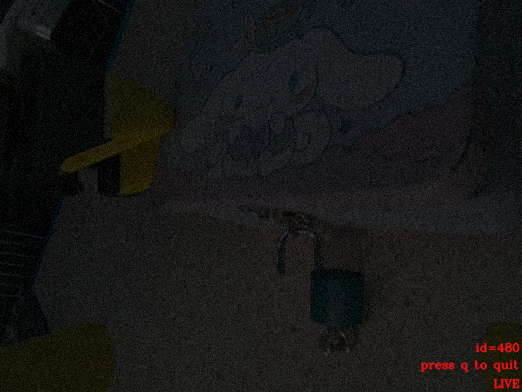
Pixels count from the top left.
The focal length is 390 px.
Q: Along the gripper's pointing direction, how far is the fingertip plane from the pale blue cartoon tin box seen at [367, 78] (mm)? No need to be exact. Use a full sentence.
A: Depth-wise, along the approach, the pale blue cartoon tin box seen at [367, 78] lies in front of the fingers by 55 millimetres.
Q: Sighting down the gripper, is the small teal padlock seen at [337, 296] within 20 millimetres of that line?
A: No
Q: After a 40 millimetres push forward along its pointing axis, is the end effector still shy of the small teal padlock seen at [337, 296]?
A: Yes
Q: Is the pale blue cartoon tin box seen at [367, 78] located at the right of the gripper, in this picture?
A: Yes
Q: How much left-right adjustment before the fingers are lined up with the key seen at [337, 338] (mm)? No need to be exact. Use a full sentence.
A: Relative to the jaws, the side-to-side position of the key seen at [337, 338] is 21 millimetres to the right.
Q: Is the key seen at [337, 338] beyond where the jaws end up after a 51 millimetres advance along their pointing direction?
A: Yes
